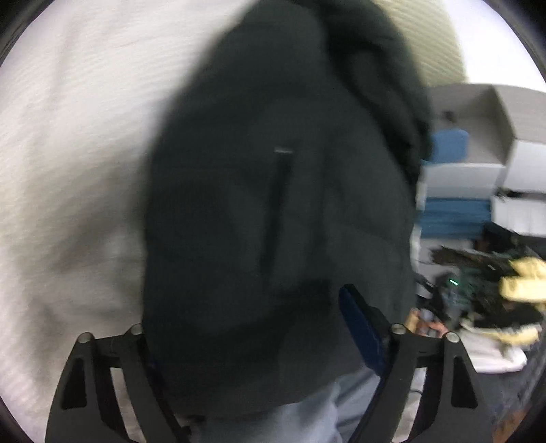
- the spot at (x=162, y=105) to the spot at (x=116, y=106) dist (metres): 0.043
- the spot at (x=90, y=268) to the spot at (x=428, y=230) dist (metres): 2.383
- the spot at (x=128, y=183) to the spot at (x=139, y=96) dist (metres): 0.076
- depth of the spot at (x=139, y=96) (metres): 0.119
